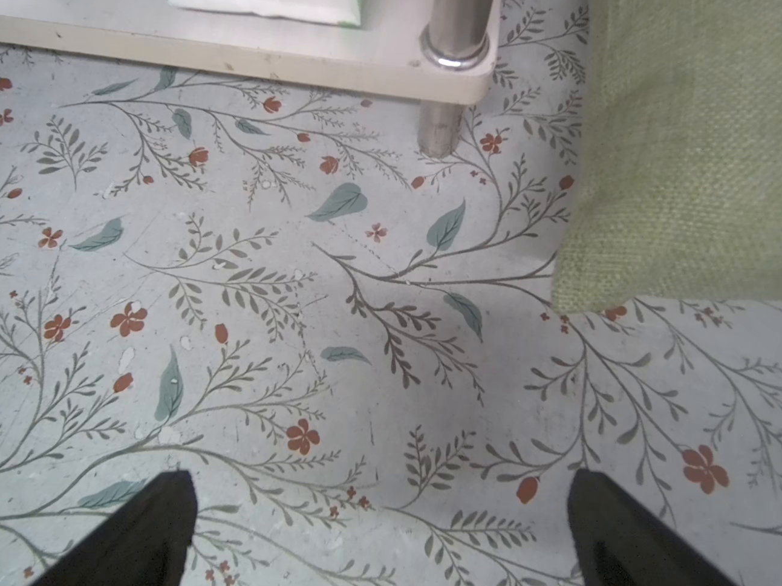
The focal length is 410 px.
**To put the pillow at pixel 775,159 dead centre, is aiming the camera a bit more to the left the correct fix?**
no

**To push the pillow at pixel 775,159 aside, should the gripper travel along the left or right part of the frame?**
right

**To protect a centred gripper from the floral table cover at pixel 206,285, on which side should a bumper pad go, right or left?**
left

**Would someone who claims the floral table cover at pixel 206,285 lies right of the image centre be mistaken?**
yes

